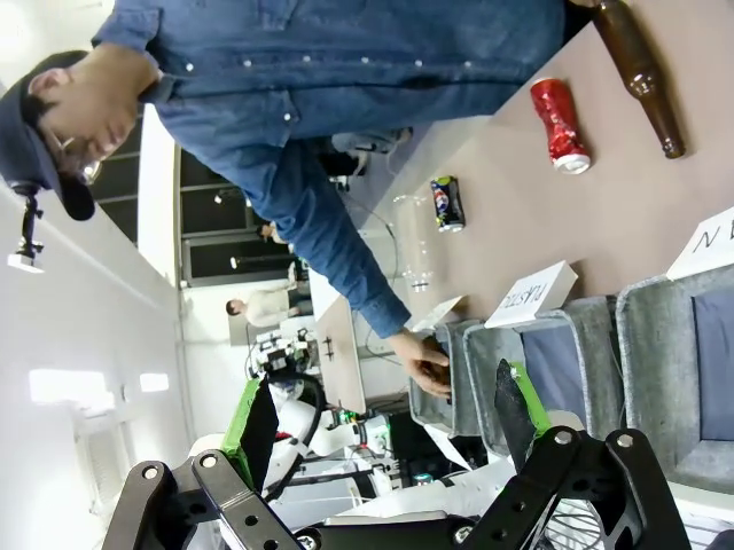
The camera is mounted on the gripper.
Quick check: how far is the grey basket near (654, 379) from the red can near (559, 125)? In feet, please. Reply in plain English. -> Looks like 1.1 feet.
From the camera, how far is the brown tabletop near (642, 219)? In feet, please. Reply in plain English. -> It's about 1.4 feet away.
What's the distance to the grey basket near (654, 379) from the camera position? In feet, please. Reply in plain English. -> About 1.2 feet.
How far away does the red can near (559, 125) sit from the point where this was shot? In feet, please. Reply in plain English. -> Its depth is about 1.6 feet.
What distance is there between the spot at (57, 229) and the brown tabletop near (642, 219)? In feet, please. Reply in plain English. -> Around 9.2 feet.
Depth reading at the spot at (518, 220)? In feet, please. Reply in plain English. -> Looks like 2.2 feet.
